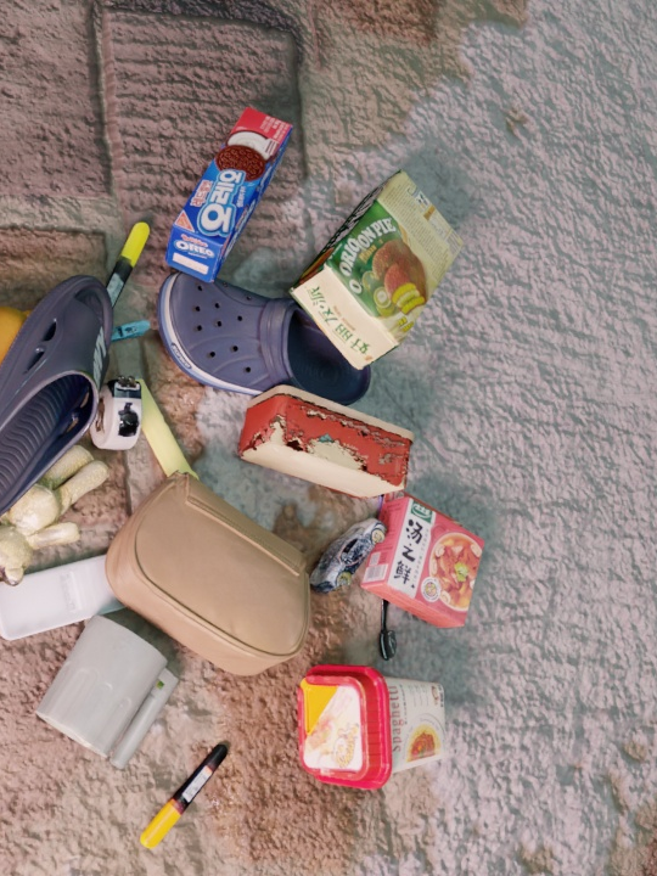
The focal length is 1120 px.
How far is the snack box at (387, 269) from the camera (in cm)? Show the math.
Edges: (435, 206), (327, 337)
Actual size across the view ≈ 18.0 cm
Size in pixels = √((435 − 327)² + (337 − 206)²) = 170 px
Depth = focal length × actual size ÷ size in pixels = 1120 × 18.0 ÷ 170 = 118.6 cm
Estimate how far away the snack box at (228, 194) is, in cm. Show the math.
Edges: (271, 116), (181, 272)
Actual size across the view ≈ 18.4 cm
Size in pixels = √((271 − 181)² + (272 − 116)²) = 180 px
Depth = focal length × actual size ÷ size in pixels = 1120 × 18.4 ÷ 180 = 114.5 cm
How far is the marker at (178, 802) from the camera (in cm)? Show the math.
Edges: (226, 743), (143, 847)
Actual size across the view ≈ 12.8 cm
Size in pixels = √((226 − 143)² + (847 − 743)²) = 133 px
Depth = focal length × actual size ÷ size in pixels = 1120 × 12.8 ÷ 133 = 107.8 cm
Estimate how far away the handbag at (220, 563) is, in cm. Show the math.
Edges: (126, 520), (303, 643)
Actual size across the view ≈ 20.9 cm
Size in pixels = √((303 − 126)² + (643 − 520)²) = 216 px
Depth = focal length × actual size ÷ size in pixels = 1120 × 20.9 ÷ 216 = 108.4 cm
